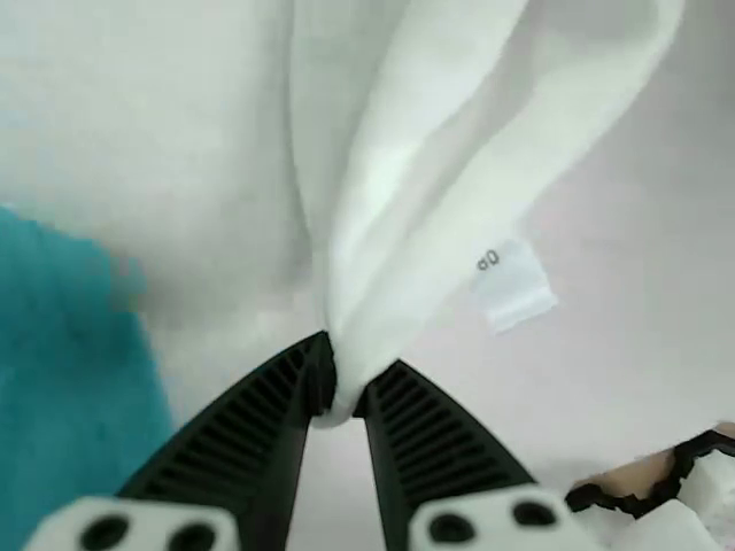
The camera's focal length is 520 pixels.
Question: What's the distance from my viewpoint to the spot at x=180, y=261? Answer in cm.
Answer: 13.9 centimetres

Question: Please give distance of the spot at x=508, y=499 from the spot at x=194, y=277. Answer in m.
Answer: 0.099 metres

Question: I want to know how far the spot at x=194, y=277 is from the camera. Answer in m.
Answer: 0.142 metres

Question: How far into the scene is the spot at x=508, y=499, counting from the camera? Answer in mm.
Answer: 76 millimetres

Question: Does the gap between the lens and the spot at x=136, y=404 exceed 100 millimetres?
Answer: yes

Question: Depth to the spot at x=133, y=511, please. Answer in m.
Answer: 0.072 metres

